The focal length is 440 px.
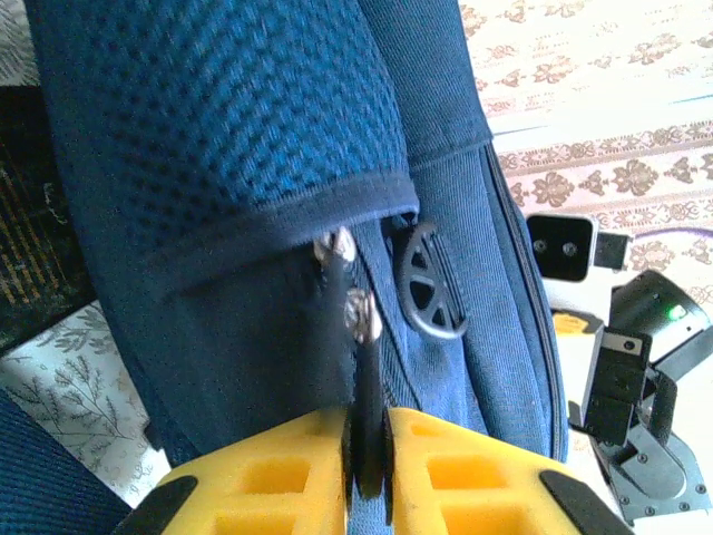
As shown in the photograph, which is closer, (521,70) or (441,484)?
(441,484)

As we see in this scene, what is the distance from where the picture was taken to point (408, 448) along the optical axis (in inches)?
2.79

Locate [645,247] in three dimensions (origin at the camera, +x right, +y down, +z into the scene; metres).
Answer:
(0.484, -0.034, 0.729)

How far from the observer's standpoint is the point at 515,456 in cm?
6.8

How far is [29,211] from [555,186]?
2.549ft

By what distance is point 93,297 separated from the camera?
307mm

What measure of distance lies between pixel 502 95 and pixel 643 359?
0.592 metres

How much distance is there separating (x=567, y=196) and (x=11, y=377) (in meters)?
0.808

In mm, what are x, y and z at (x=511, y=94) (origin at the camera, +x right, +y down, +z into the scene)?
(254, -292, 723)

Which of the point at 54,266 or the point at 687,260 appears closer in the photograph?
the point at 54,266

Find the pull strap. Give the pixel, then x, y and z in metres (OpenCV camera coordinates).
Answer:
(365, 379), at (0.001, 0.023, 0.088)

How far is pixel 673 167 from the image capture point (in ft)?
2.434

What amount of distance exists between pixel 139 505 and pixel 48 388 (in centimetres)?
29.1

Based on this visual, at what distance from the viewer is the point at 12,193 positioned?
0.259 m

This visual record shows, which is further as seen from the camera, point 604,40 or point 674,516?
point 604,40

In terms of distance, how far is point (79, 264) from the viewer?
0.979ft

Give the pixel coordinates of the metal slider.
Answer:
[359, 313]

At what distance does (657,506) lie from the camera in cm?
31.0

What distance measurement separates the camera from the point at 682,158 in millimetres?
741
